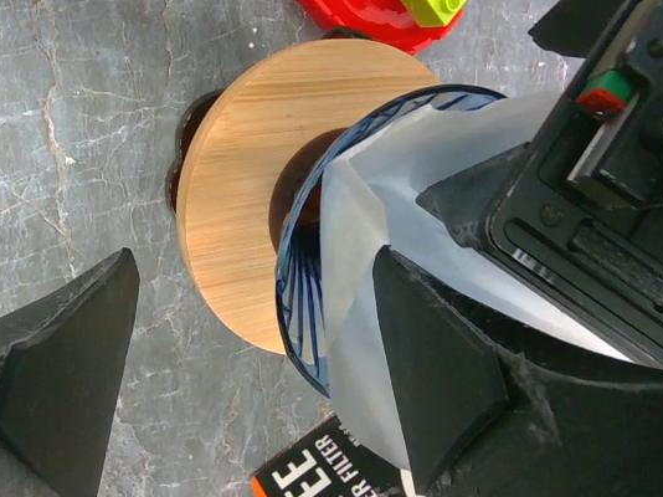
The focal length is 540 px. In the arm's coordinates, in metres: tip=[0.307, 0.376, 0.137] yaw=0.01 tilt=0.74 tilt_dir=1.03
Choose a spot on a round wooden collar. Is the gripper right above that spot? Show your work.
Round wooden collar: pixel (308, 92)
Spot straight below the gripper: (213, 227)
Error right in the image ≈ 0.035 m
Error up in the image ≈ 0.043 m
Image right, in the arm's axes = (cos(yaw), sin(yaw)) = (cos(0.01), sin(0.01)) = (1.000, 0.010)
Image up, in the arm's axes = (-sin(yaw), cos(yaw)) = (-0.010, 1.000)
Move = error right * image right + error up * image up = 0.035 * (1.000, 0.010) + 0.043 * (-0.010, 1.000) = (0.035, 0.043) m
New position = tip + move = (0.307, 0.376) + (0.035, 0.043) = (0.342, 0.419) m
Distance to move = sqrt(0.035^2 + 0.043^2) = 0.055 m
Lined up (within 0.02 m)? 0.055 >= 0.02, so no
